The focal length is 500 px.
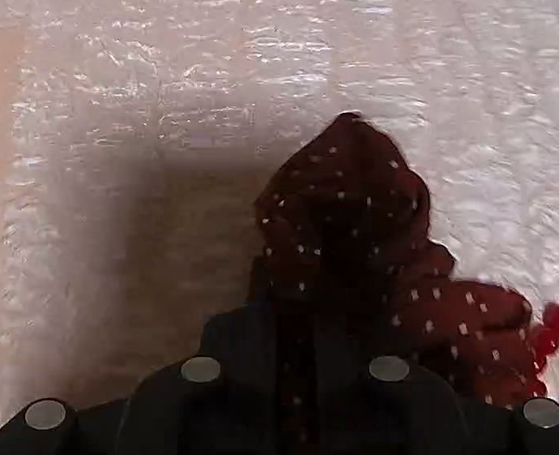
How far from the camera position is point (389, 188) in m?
0.113

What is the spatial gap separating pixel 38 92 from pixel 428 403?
0.457ft

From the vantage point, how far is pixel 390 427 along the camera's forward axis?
0.074 metres

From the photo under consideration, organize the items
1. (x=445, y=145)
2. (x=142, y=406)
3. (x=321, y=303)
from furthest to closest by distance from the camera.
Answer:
(x=445, y=145)
(x=321, y=303)
(x=142, y=406)

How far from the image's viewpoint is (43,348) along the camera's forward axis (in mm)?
123

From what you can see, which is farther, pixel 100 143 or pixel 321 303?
pixel 100 143

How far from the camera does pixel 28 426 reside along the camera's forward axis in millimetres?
67

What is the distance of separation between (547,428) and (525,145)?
118mm

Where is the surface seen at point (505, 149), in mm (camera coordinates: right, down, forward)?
(77, -25, 156)

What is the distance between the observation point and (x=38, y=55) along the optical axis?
14.4 cm

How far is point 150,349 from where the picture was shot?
0.417ft

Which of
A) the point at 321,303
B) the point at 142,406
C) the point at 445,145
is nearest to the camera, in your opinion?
the point at 142,406

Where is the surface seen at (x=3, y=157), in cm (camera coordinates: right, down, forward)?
(-8.4, -1.9, 13.4)

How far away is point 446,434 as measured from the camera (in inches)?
2.66

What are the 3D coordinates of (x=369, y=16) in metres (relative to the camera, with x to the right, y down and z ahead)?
(0.032, -0.074, 0.163)

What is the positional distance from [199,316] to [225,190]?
36 millimetres

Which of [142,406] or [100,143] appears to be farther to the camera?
[100,143]

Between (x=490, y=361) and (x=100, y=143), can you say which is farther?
(x=100, y=143)

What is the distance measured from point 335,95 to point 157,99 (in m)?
0.056

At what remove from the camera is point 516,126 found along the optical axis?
0.159m

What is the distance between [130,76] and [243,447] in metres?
0.117

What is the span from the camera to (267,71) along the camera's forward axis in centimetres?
15.2

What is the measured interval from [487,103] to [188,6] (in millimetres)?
109
